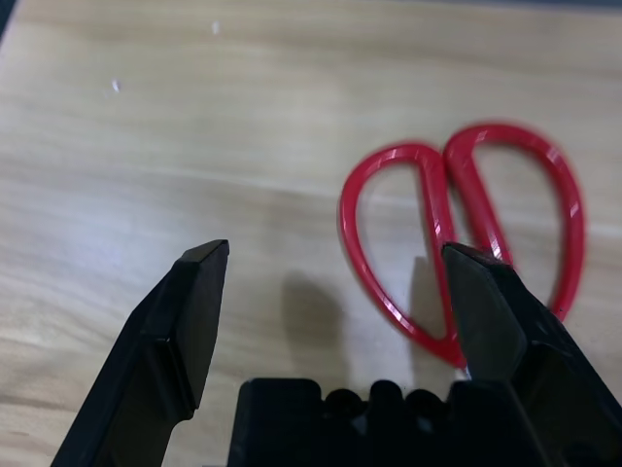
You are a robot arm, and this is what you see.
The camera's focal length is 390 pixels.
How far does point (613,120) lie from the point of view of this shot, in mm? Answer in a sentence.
The range from the camera to point (613,120) is 143 millimetres.
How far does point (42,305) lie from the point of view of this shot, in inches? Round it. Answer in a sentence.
From the lens, point (42,305) is about 6 inches away.
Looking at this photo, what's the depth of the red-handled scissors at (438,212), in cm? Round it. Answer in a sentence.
The estimated depth of the red-handled scissors at (438,212) from the camera is 14 centimetres.
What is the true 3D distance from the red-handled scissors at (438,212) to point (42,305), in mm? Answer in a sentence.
The actual distance between the red-handled scissors at (438,212) and point (42,305) is close to 158 millimetres.
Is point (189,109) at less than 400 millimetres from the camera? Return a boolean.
true
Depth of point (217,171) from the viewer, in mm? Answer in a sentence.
In this image, the depth of point (217,171) is roughly 156 millimetres.
